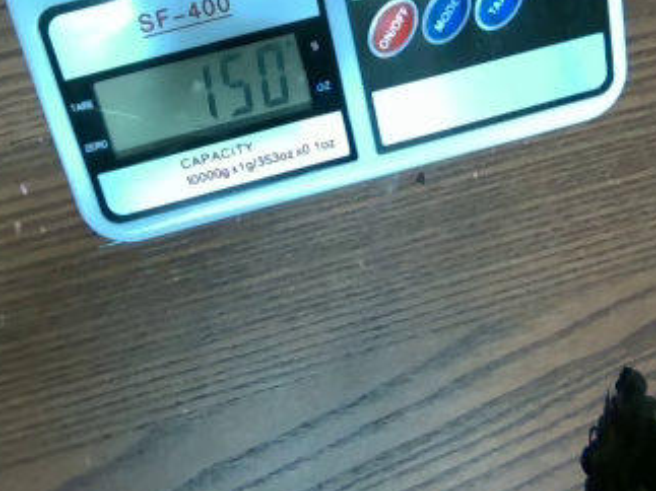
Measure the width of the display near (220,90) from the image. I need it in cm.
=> 2.0 cm.
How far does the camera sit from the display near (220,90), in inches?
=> 6.5 in.
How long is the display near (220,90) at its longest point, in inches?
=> 2.0 in.
